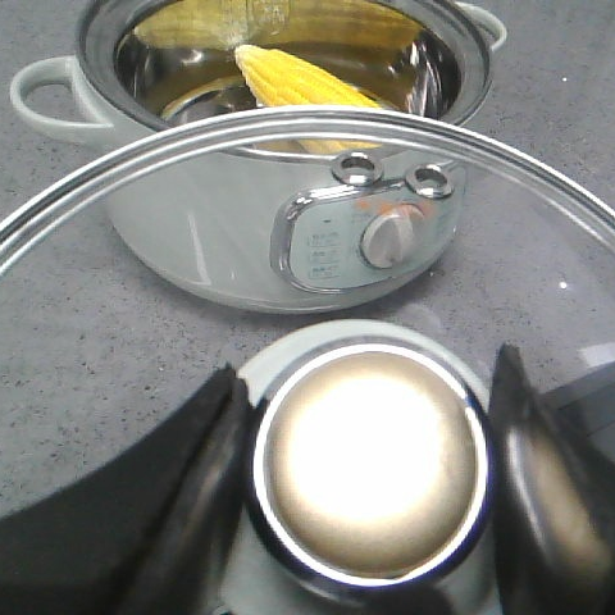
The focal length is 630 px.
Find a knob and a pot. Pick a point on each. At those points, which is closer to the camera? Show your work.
Knob: pixel (395, 233), depth: about 33.5 cm
Pot: pixel (135, 80), depth: about 38.7 cm
Depths: 33.5 < 38.7
Closer: knob
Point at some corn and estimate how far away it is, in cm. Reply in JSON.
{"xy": [281, 80], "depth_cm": 42.7}
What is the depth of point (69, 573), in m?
0.061
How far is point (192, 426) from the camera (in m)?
0.093
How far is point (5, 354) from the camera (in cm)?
36.3
